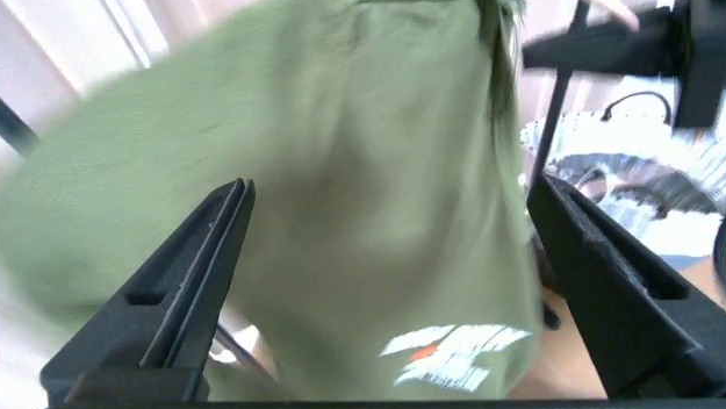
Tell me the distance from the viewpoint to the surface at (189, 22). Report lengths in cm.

~56 centimetres

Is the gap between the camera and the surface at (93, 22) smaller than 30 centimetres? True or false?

False

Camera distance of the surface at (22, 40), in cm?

~48 centimetres

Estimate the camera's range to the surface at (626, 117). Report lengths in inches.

~36 inches

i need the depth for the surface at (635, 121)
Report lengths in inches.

~36 inches

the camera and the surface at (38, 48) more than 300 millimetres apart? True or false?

True

